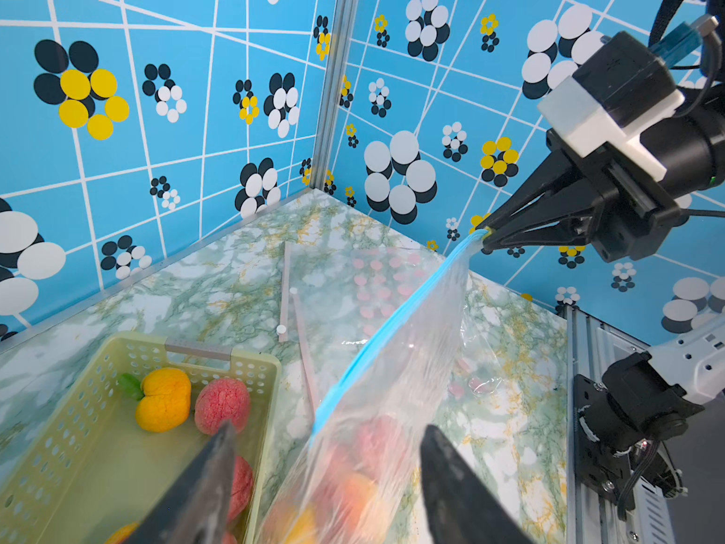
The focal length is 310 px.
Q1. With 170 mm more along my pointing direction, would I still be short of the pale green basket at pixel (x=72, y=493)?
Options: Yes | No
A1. No

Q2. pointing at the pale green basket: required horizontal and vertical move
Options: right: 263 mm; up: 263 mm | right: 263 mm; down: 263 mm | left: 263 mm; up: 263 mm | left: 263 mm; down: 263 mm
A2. left: 263 mm; down: 263 mm

